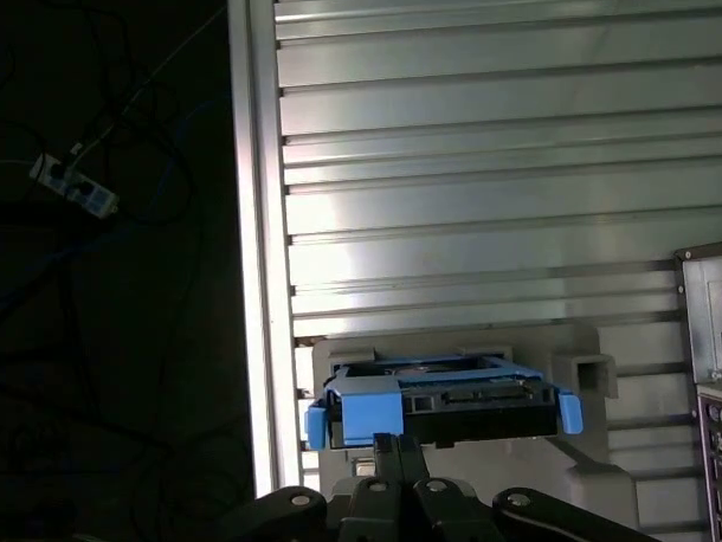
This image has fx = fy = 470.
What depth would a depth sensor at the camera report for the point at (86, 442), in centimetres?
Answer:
118.2 cm.
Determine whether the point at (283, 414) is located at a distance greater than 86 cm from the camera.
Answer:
No.
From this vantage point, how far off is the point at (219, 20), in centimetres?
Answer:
126.0 cm.
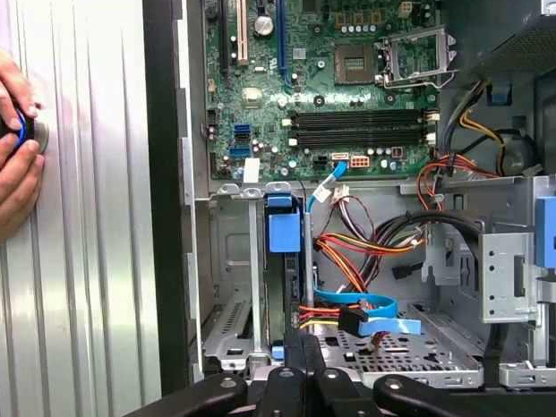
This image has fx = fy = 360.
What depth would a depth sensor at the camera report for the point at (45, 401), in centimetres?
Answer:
41.1 cm.
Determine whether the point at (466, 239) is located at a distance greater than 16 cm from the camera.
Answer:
Yes.
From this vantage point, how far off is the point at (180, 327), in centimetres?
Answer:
22.9 cm.
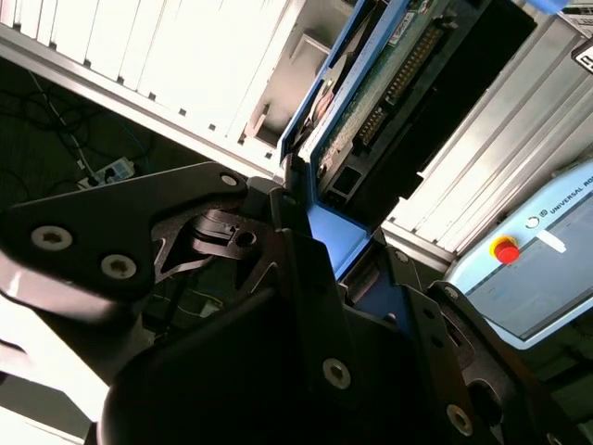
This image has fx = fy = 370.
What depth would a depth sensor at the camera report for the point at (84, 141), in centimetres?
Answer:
134.9 cm.
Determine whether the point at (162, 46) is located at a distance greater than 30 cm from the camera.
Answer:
Yes.
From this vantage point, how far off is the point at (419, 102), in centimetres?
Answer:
11.5 cm.
